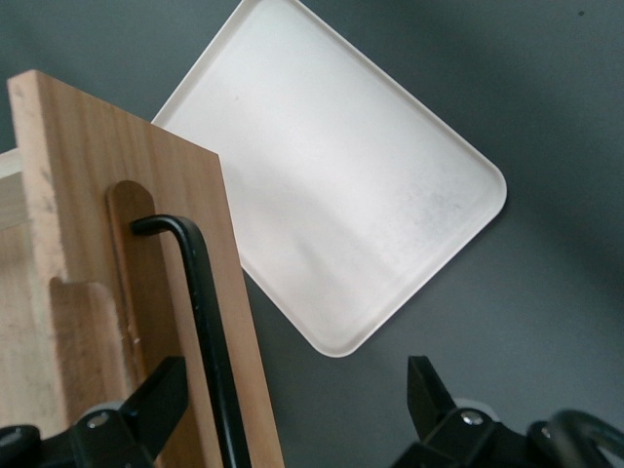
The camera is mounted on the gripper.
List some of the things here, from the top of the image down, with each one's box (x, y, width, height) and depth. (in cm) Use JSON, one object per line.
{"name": "white plastic tray", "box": [154, 0, 352, 357], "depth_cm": 42.3}
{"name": "wooden drawer", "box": [0, 71, 283, 396], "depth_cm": 13.1}

